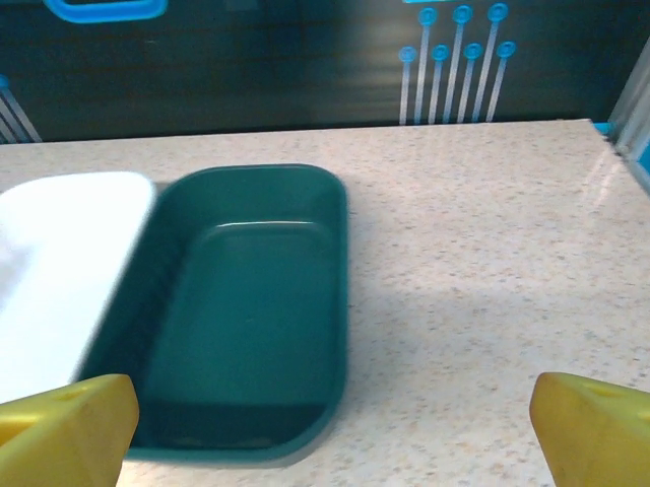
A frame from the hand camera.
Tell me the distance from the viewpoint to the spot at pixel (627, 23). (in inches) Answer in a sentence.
Its depth is about 16.6 in.

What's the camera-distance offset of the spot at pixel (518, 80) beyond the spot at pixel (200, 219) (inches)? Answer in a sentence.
My estimate is 3.5 in.

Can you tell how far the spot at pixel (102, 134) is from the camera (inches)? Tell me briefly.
21.2 in, roughly.

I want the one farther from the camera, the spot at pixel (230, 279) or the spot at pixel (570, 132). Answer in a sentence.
It's the spot at pixel (570, 132).

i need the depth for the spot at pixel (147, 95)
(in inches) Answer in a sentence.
It's roughly 19.6 in from the lens.

